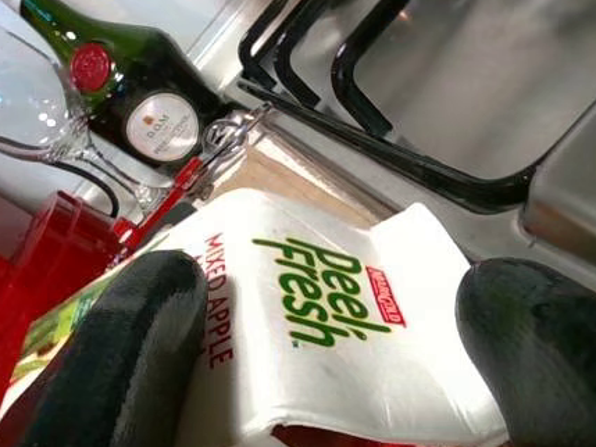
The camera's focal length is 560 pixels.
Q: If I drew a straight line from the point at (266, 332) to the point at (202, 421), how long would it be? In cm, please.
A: Somewhere around 1.8 centimeters.
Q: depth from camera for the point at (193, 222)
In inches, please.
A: The depth is 5.4 inches.
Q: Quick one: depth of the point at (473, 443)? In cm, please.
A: It's 10.2 centimeters away.
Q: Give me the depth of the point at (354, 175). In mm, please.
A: Its depth is about 233 millimeters.
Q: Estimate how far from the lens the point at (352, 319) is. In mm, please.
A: Roughly 112 millimeters from the viewpoint.
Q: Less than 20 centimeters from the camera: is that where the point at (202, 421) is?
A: yes
